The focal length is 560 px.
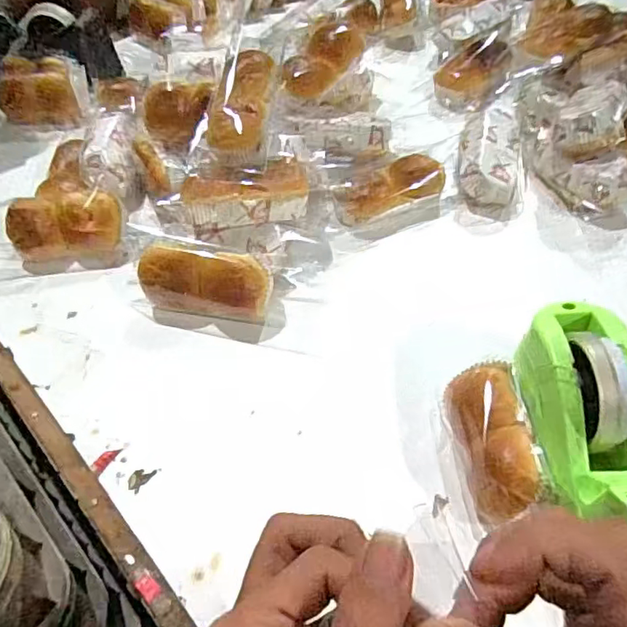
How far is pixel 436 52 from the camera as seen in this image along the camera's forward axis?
89.9 cm

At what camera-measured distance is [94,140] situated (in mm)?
733

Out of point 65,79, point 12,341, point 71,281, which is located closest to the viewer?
point 12,341

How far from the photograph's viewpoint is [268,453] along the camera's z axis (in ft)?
1.660

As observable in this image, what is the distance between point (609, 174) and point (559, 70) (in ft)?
0.686

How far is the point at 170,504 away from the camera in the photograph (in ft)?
1.565

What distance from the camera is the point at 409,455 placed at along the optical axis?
0.492m

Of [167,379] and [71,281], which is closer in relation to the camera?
[167,379]

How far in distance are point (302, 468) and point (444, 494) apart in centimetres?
12.3

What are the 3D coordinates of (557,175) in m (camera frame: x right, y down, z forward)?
(0.299, -0.169, 0.685)

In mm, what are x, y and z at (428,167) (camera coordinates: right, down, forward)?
(142, -181, 692)

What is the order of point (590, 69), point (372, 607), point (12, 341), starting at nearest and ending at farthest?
point (372, 607) → point (12, 341) → point (590, 69)

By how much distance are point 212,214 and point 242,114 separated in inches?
4.84

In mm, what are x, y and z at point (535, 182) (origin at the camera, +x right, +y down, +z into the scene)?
(286, -169, 718)

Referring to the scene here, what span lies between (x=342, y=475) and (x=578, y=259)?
1.207ft

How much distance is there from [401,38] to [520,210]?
0.449 metres

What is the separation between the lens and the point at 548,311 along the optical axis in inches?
18.42

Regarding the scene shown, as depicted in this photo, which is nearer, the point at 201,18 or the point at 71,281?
the point at 71,281

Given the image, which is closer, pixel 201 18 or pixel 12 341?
pixel 12 341

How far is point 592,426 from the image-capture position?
0.407 m

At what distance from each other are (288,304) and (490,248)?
0.243 meters

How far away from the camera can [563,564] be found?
15.6cm

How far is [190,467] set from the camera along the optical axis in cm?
50.1
